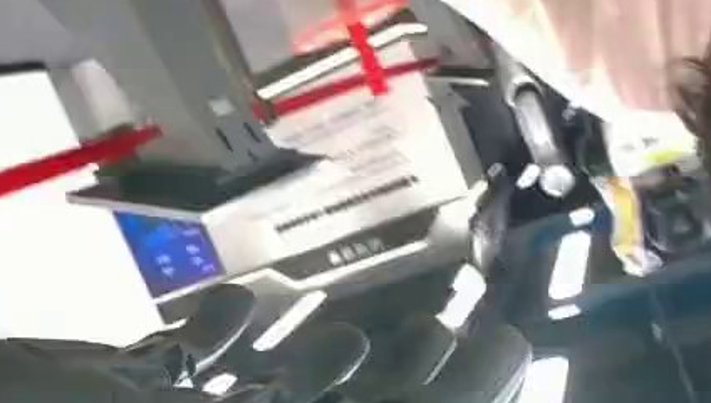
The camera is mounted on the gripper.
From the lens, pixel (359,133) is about 223 in away.
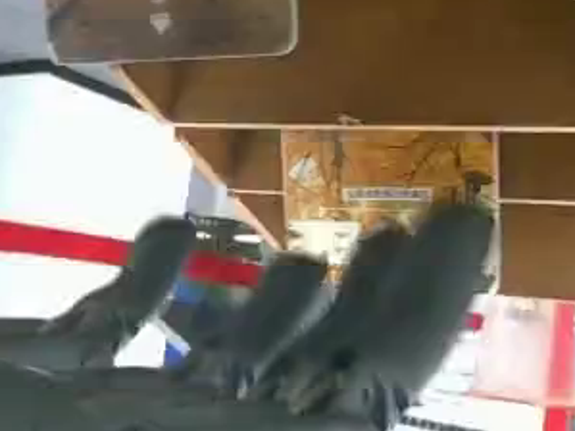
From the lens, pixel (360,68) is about 7 in away.
